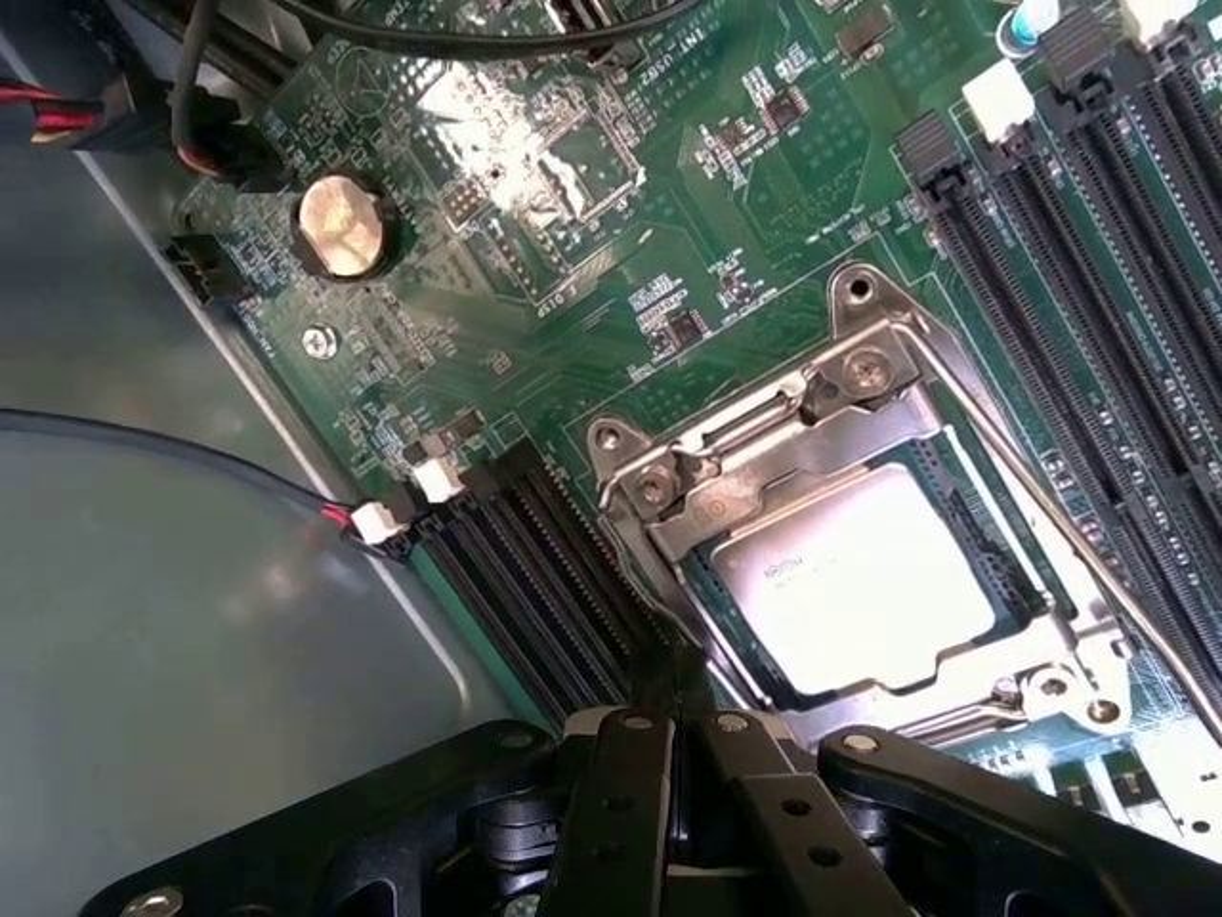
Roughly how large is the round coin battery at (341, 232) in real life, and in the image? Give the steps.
Physical size ~ 2.1 cm
Edge pixels: (341, 174), (341, 277)
Size in pixels = 277 - 174 = 103 px
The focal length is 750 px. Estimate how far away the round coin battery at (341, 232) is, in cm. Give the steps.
Distance from the camera = focal length * physical size / size in pixels = 750 * 2.1 / 103 = 15.3 cm
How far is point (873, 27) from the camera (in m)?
0.119
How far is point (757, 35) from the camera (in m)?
0.125
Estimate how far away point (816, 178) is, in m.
0.130
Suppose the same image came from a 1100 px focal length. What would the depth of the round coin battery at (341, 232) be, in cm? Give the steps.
Distance from the camera = focal length * physical size / size in pixels = 1100 * 2.1 / 103 = 22.4 cm
